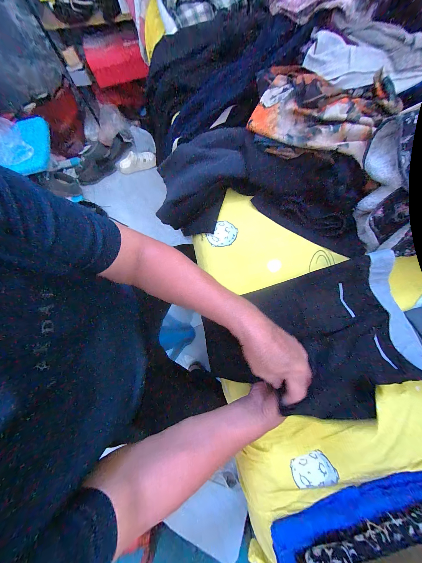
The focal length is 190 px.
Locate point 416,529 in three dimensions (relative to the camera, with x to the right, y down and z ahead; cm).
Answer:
(31.2, 37.5, 28.1)

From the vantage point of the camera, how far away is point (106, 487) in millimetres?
216

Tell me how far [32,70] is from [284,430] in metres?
2.130

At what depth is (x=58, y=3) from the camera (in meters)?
0.900

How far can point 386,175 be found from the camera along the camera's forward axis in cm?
39.5

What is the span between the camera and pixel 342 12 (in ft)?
1.321

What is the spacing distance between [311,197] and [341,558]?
2.145ft

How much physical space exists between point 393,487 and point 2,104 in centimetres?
229.5

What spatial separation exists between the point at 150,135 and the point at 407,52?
137.7 centimetres

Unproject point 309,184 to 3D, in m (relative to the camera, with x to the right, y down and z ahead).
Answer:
(0.242, -0.239, 0.455)

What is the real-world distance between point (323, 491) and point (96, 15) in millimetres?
1990

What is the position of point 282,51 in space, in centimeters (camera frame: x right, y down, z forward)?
(19.1, -61.1, 49.4)

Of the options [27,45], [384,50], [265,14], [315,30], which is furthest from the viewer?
[27,45]

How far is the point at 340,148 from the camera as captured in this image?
40.1cm

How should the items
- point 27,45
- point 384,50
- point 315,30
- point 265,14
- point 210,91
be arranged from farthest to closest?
1. point 27,45
2. point 210,91
3. point 265,14
4. point 315,30
5. point 384,50

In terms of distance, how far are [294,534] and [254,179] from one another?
0.755 m

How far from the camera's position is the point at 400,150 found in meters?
0.352

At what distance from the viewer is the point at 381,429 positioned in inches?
14.65

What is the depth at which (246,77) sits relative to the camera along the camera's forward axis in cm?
61.4

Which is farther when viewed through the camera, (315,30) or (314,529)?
(315,30)

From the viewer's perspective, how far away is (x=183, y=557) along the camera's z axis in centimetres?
64.6

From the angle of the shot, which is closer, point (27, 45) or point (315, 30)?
point (315, 30)

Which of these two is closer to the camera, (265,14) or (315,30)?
(315,30)
